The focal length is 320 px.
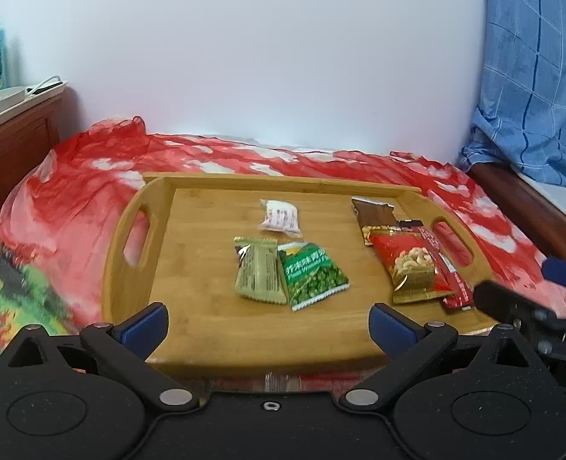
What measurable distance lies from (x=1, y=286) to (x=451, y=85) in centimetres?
87.6

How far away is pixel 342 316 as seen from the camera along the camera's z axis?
0.25 meters

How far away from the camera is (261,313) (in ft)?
0.78

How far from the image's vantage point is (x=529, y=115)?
1.889 feet

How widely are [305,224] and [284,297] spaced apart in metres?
0.11

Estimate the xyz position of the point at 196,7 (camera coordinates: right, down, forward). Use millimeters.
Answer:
(-163, -429, 483)

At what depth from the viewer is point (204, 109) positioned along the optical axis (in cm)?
60.9

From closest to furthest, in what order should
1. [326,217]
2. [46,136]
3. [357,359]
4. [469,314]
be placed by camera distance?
1. [357,359]
2. [469,314]
3. [326,217]
4. [46,136]

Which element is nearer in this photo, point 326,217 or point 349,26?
point 326,217

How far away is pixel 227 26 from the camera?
517mm

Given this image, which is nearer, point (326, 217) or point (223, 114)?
point (326, 217)

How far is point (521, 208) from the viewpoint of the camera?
497 mm

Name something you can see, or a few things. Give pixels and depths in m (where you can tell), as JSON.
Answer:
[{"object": "wooden tray", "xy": [205, 300], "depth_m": 0.240}, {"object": "brown bar", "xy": [372, 213], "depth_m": 0.354}, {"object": "red cashew packet", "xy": [410, 265], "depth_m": 0.257}, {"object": "green pea packet", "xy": [312, 275], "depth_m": 0.249}, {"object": "blue checked cloth", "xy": [536, 71]}, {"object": "small white packet", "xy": [280, 215], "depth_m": 0.317}]

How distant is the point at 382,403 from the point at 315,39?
2.106 ft

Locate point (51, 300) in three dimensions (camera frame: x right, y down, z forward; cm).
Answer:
(-18.5, 5.7, 20.0)

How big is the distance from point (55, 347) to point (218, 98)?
0.61m

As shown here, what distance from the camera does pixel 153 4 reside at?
0.46 m

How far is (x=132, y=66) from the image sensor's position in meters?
0.53
